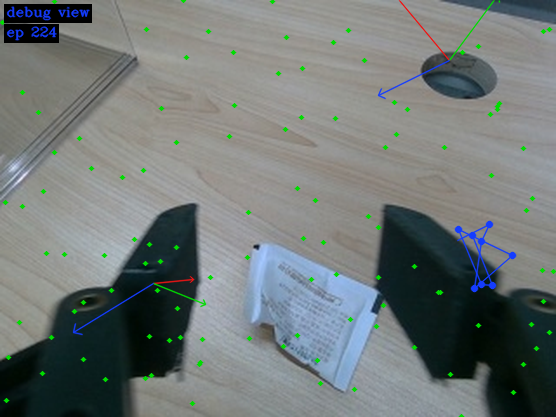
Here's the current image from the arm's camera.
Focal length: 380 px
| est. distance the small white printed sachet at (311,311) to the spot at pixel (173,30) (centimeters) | 25.6 |
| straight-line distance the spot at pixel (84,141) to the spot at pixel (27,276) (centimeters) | 9.6 |
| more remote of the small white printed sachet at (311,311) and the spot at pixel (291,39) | spot at pixel (291,39) |
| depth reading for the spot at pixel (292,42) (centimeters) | 29.4 |
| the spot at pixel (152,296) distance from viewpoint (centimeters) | 7.0 |
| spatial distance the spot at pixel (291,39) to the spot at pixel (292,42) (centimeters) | 0.5 |
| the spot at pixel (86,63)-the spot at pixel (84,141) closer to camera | spot at pixel (84,141) |
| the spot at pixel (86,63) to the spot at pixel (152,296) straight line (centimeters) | 28.0 |
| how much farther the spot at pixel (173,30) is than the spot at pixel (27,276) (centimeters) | 11.2 |
